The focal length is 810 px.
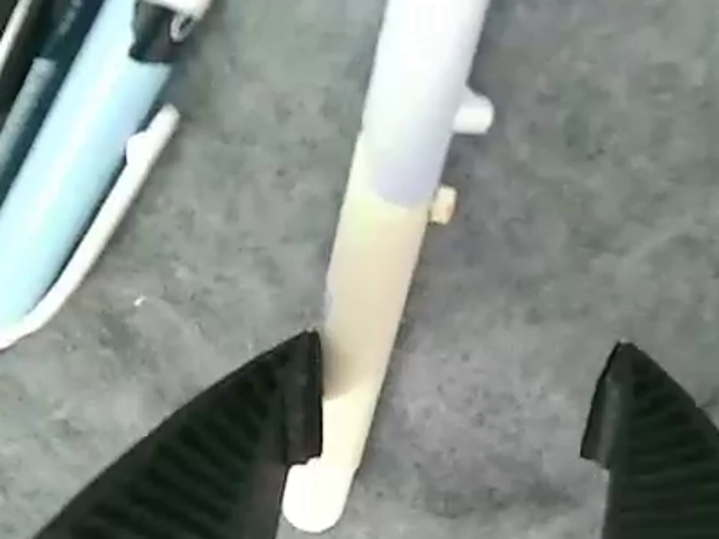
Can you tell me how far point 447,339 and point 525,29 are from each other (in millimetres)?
50

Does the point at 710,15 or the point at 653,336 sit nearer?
the point at 710,15

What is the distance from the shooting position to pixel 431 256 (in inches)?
4.86

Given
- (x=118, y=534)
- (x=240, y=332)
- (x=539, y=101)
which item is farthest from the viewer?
(x=240, y=332)

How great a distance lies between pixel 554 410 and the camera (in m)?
0.135

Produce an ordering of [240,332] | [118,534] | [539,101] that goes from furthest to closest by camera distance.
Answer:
[240,332] → [539,101] → [118,534]

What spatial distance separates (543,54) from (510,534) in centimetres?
8.6

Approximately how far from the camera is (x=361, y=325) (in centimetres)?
12.4

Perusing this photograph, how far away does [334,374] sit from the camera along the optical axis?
129 mm

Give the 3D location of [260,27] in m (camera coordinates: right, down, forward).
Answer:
(-0.013, -0.033, 0.109)

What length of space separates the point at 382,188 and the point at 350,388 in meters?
0.035

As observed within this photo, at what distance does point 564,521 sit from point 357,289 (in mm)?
61

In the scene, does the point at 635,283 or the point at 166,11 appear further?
the point at 635,283

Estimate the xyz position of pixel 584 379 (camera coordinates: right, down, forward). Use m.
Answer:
(0.037, 0.018, 0.132)

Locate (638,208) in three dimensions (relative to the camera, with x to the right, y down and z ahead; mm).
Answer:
(41, -9, 118)

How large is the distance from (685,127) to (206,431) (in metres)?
0.077

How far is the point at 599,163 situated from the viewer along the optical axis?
11.5 centimetres

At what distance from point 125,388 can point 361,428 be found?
4.0 cm

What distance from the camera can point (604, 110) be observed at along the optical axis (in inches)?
4.39

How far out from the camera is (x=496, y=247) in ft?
0.401

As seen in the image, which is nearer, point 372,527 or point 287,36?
point 287,36

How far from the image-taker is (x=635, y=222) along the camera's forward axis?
4.68 inches

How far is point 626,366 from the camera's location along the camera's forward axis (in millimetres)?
121
